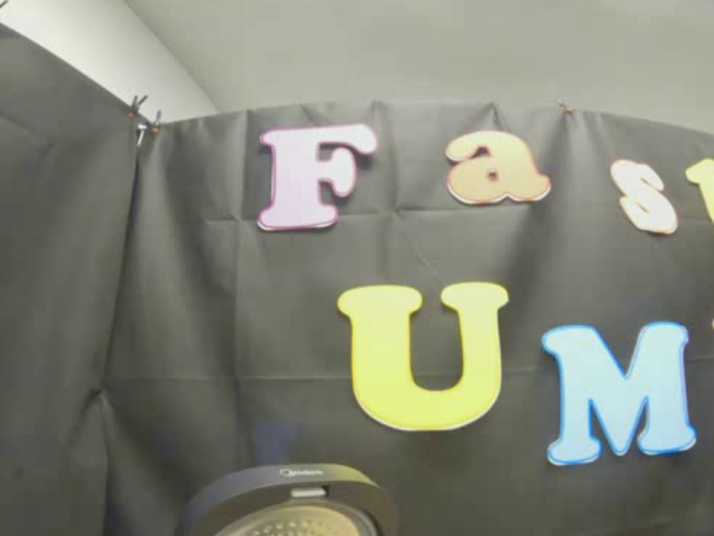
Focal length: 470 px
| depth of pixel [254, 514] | 0.35 m |
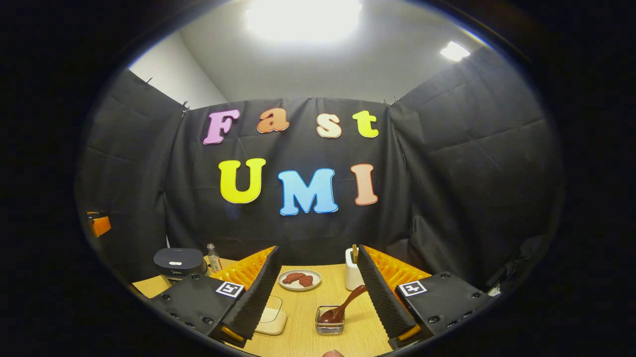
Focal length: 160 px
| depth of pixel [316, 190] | 1.04 m |
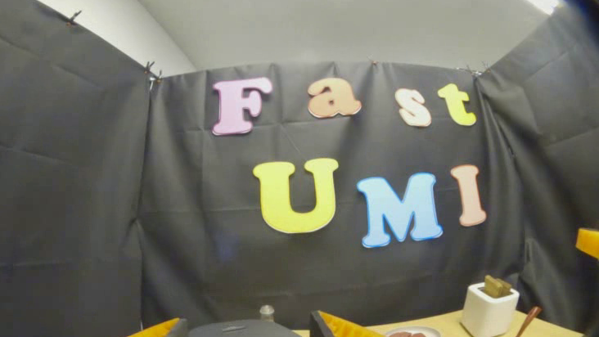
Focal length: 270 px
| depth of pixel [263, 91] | 1.26 m |
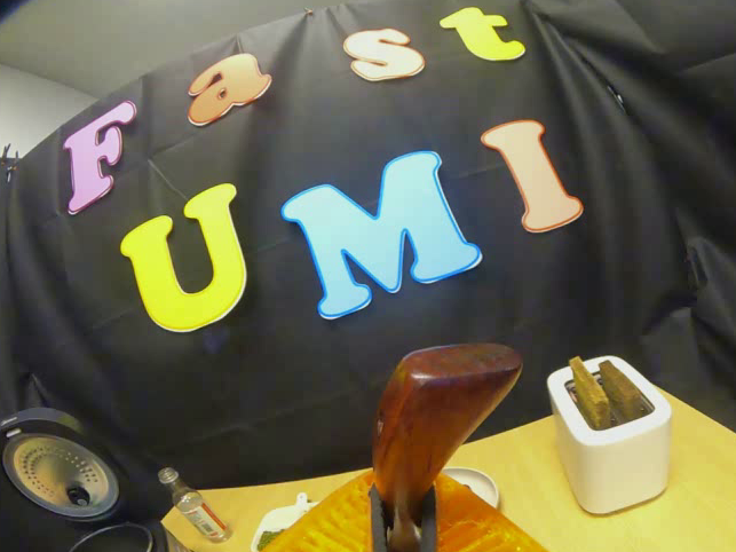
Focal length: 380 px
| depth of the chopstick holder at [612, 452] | 0.30 m |
